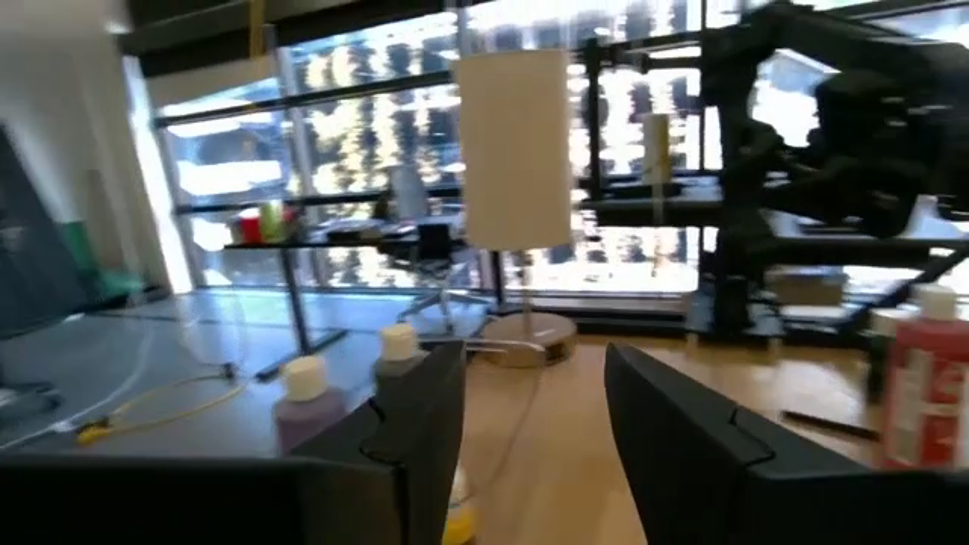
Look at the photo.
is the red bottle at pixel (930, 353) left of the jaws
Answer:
No.
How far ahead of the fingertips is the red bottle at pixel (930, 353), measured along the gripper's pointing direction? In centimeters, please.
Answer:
23.7
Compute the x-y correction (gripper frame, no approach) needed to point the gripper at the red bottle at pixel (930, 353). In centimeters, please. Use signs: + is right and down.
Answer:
33.0, 12.8
